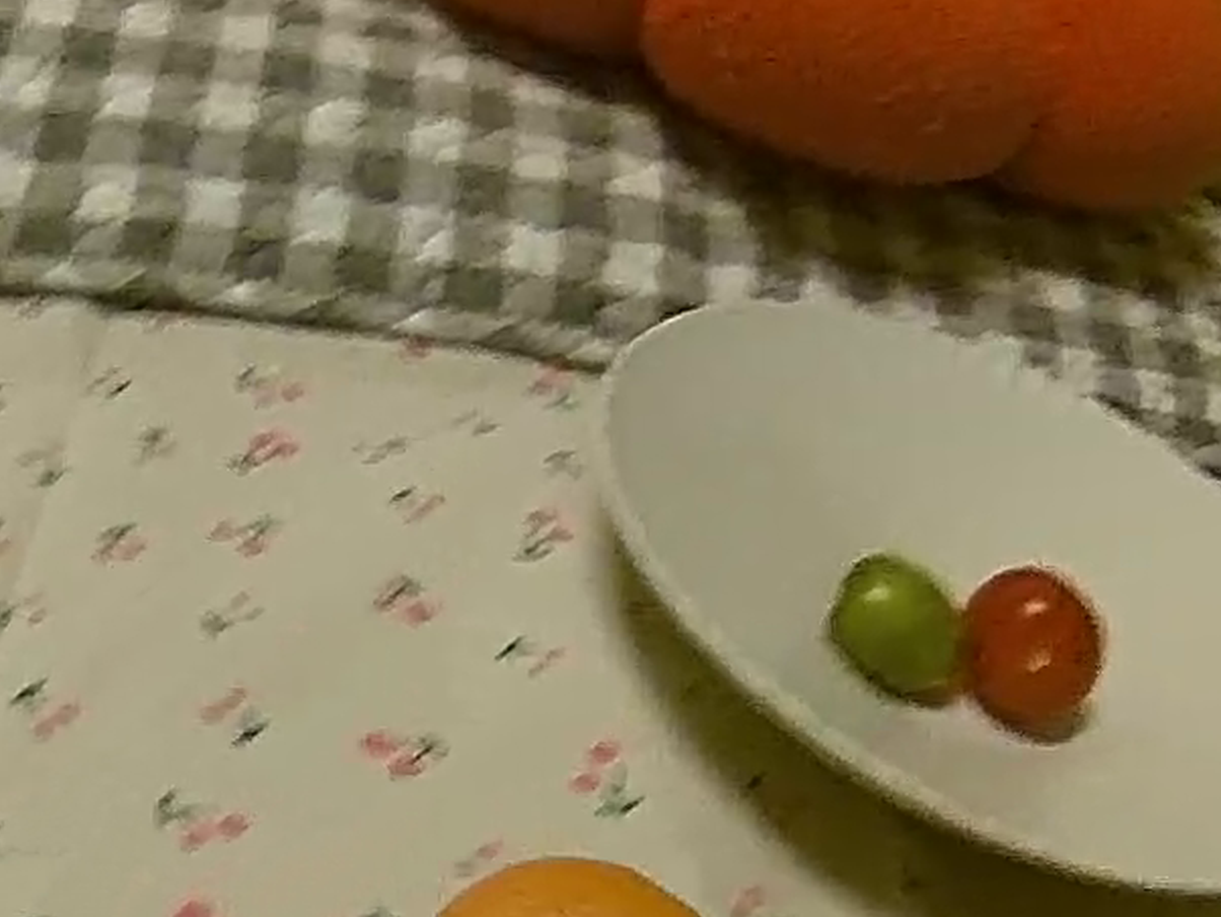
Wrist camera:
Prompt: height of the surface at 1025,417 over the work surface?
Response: 3.0cm

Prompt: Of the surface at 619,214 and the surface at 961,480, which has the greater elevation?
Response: the surface at 619,214

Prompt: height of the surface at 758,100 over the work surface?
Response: 8.1cm

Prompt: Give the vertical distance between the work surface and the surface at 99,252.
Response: 1.8cm

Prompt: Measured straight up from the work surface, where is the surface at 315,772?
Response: 0.0cm

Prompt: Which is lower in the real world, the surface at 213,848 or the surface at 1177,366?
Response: the surface at 213,848

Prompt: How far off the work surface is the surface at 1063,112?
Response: 9.9cm

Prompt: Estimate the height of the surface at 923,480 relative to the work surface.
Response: 1.6cm

